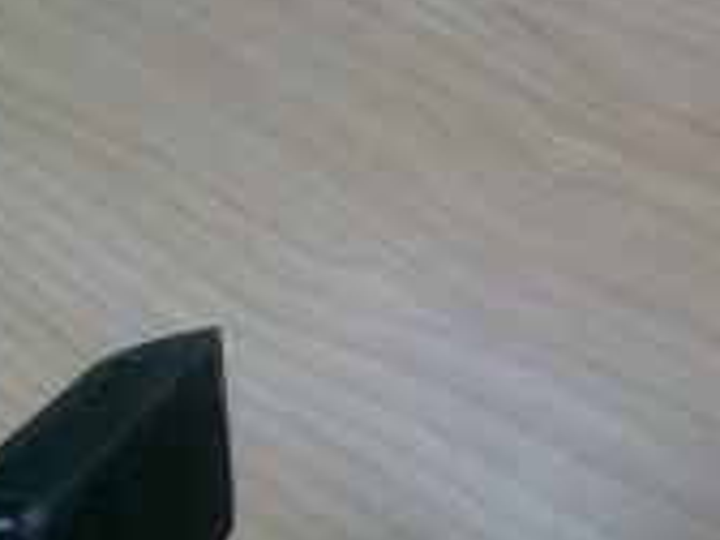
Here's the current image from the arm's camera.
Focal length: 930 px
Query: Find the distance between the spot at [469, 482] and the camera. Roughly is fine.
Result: ~17 cm.
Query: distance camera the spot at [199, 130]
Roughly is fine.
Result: ~25 cm.
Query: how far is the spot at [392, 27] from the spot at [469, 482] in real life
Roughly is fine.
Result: ~14 cm.
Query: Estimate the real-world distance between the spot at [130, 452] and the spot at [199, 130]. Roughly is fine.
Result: ~18 cm.
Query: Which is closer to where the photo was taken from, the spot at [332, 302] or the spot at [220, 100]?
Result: The spot at [332, 302].
